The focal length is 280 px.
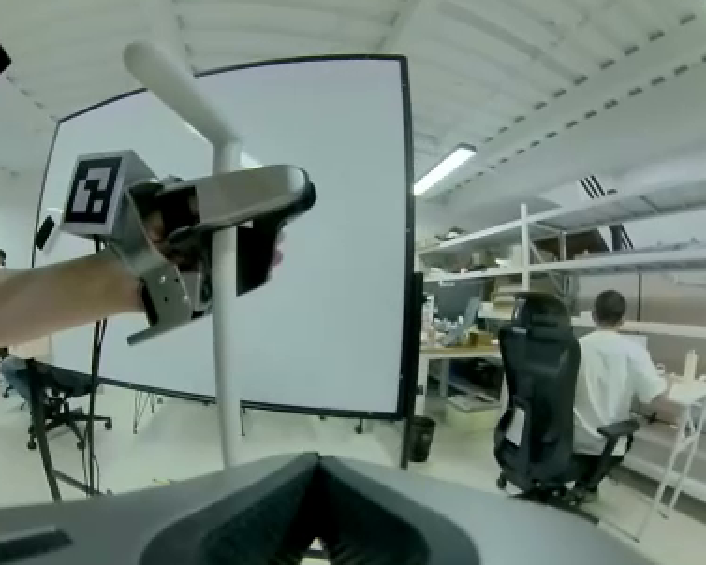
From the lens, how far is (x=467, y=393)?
2.814 metres

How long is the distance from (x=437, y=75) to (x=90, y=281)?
268.1cm

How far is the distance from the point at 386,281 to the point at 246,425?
6.895ft

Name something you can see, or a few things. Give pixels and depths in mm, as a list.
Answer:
- pole (221,378): 183 mm

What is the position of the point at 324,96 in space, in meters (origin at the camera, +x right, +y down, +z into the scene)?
(-0.060, -0.468, 0.648)

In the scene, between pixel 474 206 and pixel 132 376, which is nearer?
pixel 132 376

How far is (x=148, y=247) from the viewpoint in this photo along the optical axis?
0.155m

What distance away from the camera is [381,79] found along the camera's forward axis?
2.143 ft

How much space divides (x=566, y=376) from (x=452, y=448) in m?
1.338

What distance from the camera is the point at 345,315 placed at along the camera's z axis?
0.607 m

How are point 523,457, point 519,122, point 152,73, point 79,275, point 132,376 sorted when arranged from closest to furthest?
point 152,73 < point 79,275 < point 132,376 < point 523,457 < point 519,122

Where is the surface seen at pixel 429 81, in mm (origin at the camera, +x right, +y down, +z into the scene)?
(670, -1683, 2129)

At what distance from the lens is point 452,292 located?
339.0 centimetres

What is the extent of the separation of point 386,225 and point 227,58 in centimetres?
223.2

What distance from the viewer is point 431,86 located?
2188mm

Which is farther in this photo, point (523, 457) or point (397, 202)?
point (523, 457)

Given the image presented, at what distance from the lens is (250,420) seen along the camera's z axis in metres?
2.185

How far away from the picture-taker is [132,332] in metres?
0.598
